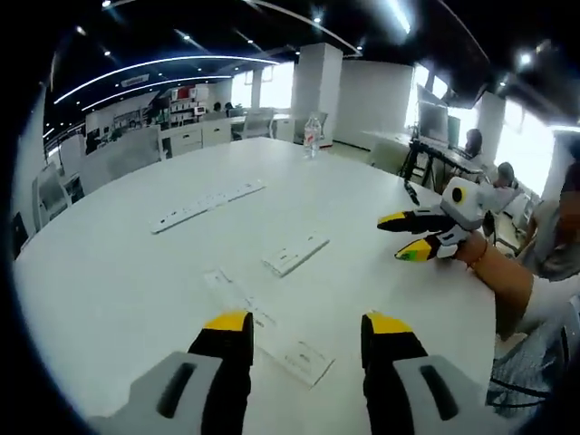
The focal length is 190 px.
1. Depth ordering question: the spot at [389, 300] in front of the spot at [263, 190] relative to the camera? Reply YES or NO.
YES.
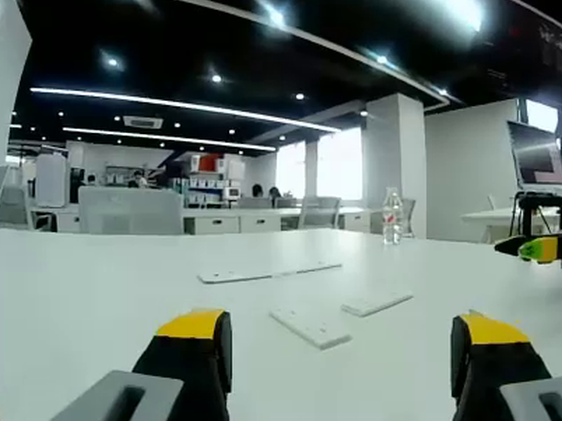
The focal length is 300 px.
2. Depth ordering question: the spot at [169, 111] in front of the spot at [505, 140] relative to the camera? Reply YES or NO.
NO.
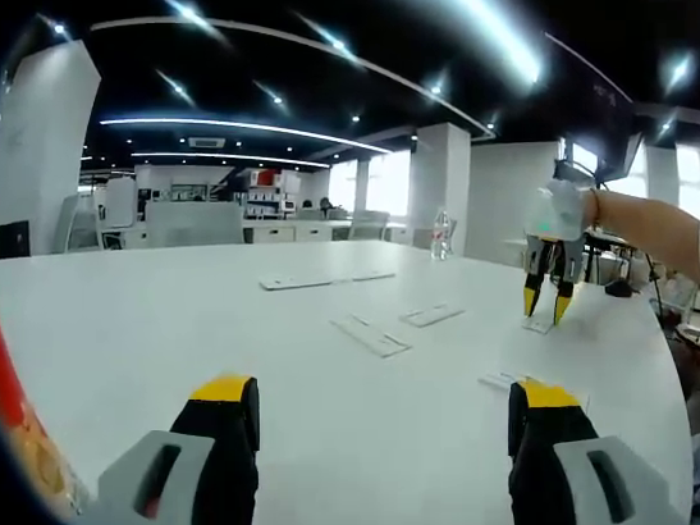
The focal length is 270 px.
3. Depth ordering question: the spot at [503, 71] in front of the spot at [530, 163] relative to the camera? Reply YES or NO.
YES.
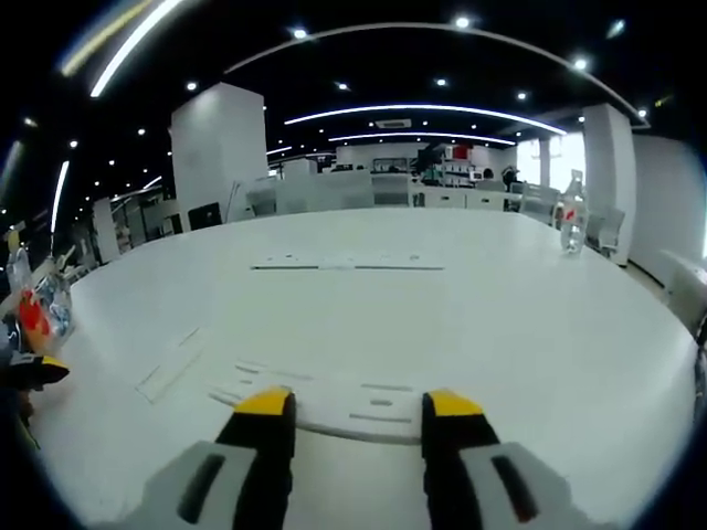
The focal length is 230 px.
4. Depth ordering question: the spot at [183, 337] in front of the spot at [259, 208] relative to the camera? Reply YES or NO.
YES.
